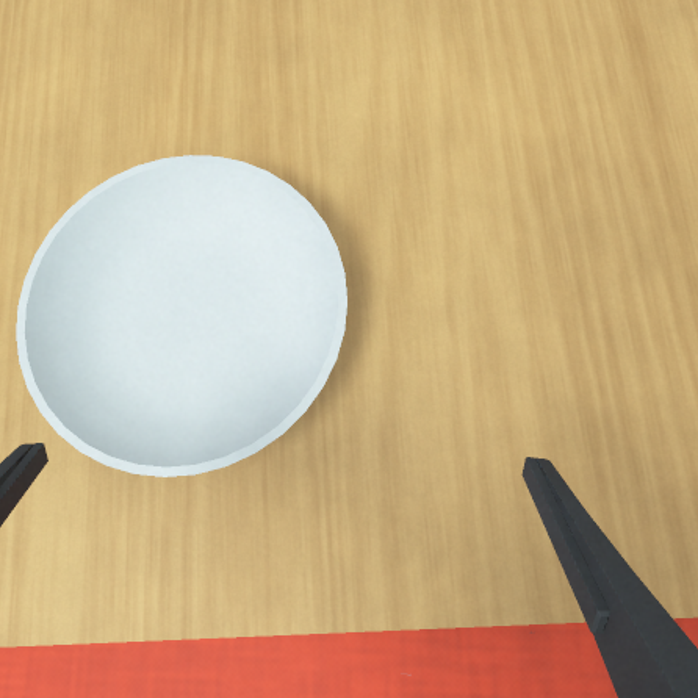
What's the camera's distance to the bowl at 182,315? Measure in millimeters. Around 205 mm.
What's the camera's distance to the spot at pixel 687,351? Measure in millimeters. Around 199 mm.
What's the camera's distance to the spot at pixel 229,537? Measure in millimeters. Around 189 mm.
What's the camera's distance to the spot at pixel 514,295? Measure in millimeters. Around 207 mm.
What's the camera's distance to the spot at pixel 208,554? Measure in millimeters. Around 187 mm.
